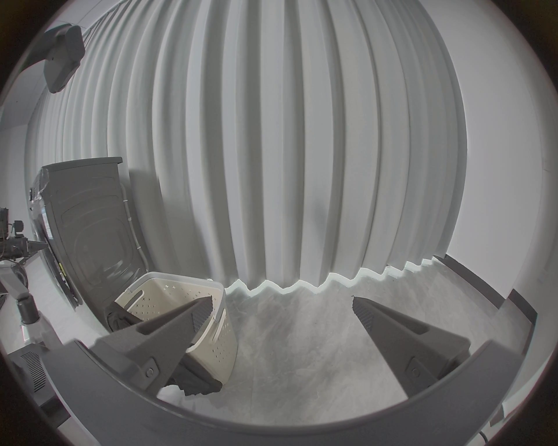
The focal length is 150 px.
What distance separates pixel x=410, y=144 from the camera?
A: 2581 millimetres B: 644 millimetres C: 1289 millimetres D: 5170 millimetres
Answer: B
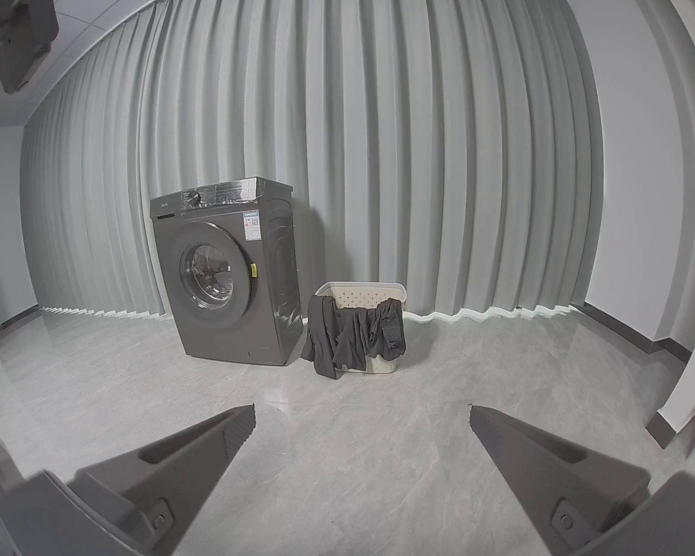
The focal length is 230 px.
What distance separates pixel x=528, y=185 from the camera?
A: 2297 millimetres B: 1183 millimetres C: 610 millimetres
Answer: B
